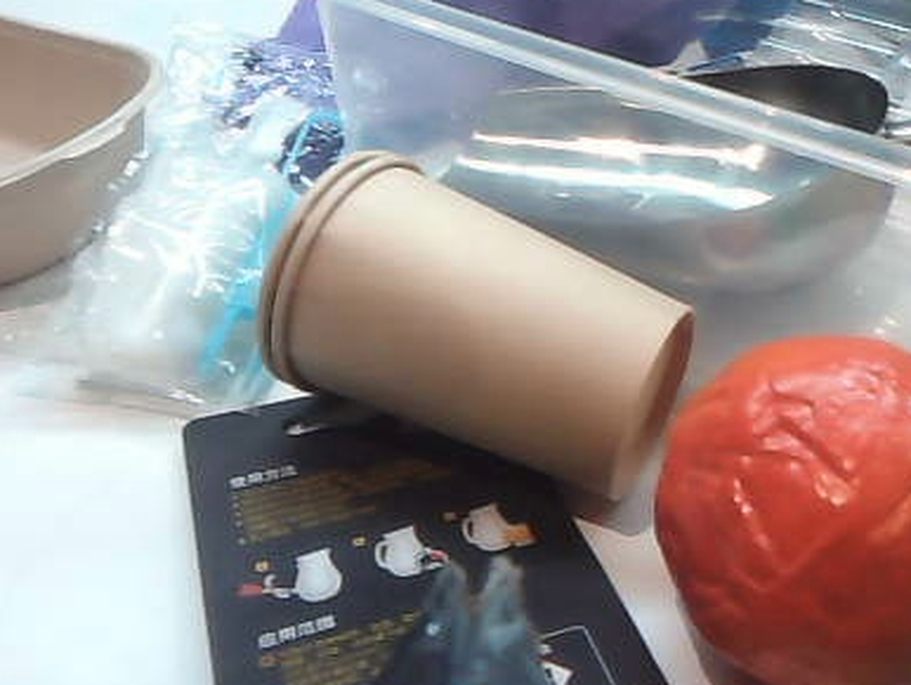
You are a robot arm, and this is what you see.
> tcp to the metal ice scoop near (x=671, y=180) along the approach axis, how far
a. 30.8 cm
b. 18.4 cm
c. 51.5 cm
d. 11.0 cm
b
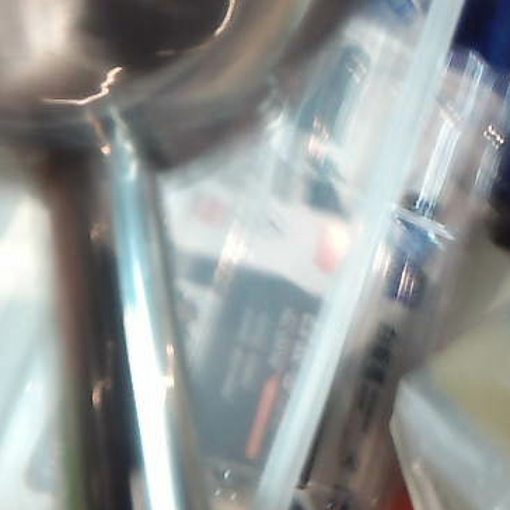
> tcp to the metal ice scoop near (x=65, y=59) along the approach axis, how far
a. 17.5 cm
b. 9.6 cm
b
